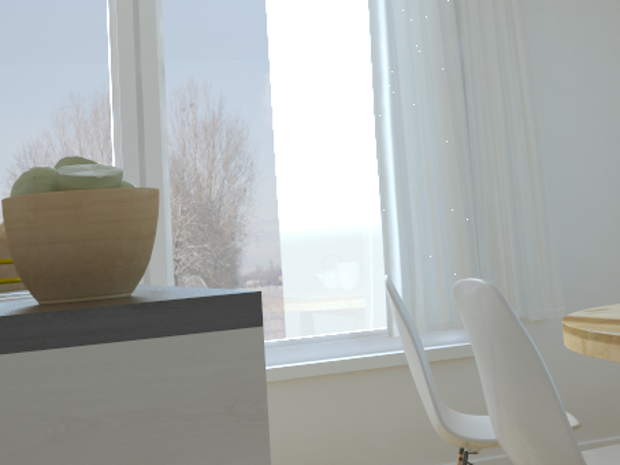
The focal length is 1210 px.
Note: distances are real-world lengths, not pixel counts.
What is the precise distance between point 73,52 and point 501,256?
1930mm

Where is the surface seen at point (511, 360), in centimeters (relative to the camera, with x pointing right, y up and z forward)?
(41, -26, 253)

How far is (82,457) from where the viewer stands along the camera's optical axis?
138cm

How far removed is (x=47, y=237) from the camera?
162 cm

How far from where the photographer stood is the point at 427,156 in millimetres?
5026

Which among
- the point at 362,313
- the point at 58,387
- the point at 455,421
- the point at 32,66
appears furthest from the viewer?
the point at 362,313

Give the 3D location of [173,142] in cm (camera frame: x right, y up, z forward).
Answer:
(-55, 36, 496)

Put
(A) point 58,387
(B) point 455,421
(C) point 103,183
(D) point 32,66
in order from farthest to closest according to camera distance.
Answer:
(D) point 32,66
(B) point 455,421
(C) point 103,183
(A) point 58,387

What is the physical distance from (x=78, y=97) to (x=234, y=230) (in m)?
0.81

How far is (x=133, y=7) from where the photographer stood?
16.3ft

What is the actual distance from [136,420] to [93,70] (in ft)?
12.0

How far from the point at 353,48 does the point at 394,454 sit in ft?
5.50

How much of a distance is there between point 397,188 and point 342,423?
953mm

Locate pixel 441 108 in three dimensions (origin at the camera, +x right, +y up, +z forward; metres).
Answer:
(0.55, 0.51, 5.06)

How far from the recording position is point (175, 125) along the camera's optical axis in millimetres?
4964

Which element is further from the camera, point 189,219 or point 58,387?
point 189,219

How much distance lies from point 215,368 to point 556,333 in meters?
4.02

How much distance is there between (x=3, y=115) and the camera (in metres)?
4.80

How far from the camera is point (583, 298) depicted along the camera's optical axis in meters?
5.30

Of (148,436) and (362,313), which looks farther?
(362,313)

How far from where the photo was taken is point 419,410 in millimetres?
5094

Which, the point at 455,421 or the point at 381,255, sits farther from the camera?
the point at 381,255

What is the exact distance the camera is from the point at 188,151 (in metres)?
4.98
